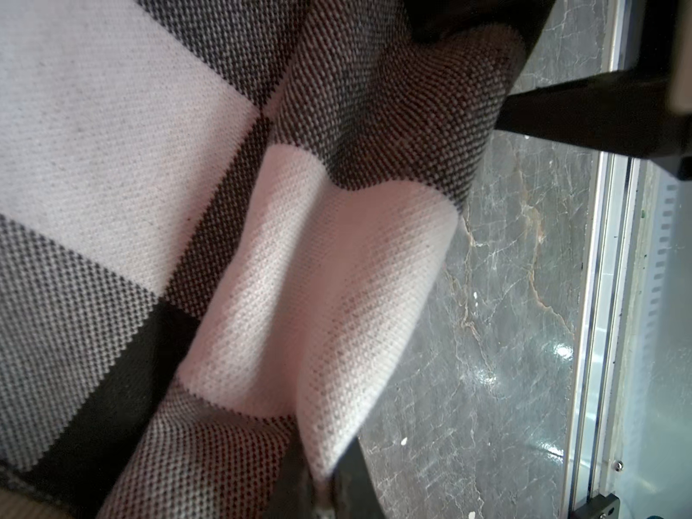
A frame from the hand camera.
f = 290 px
For this image, is the spot at pixel (400, 448) less than 9 cm away from the camera? Answer: no
What is the distance between the camera and the spot at pixel (634, 213)? (Unit: cm) No need to be exact. Leave out the unit. Answer: 27
What's the z-distance of the spot at pixel (375, 341) from the camera? (Unit: cm) No need to be exact. Leave out the unit. Answer: 8
